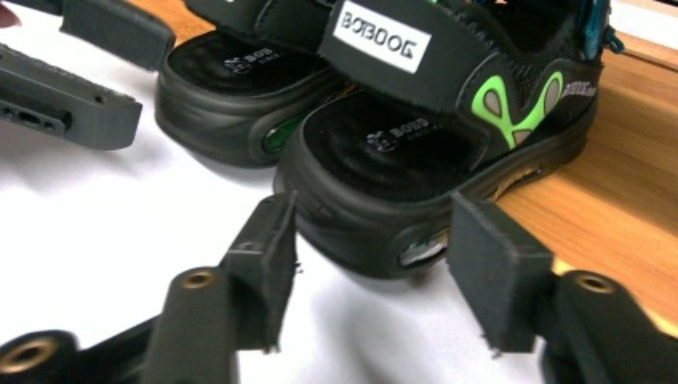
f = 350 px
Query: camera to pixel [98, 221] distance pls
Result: 15.2 cm
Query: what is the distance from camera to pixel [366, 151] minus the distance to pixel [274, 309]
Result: 4.7 cm
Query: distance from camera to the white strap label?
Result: 8.8 cm
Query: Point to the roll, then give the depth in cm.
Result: This photo doesn't show any roll.
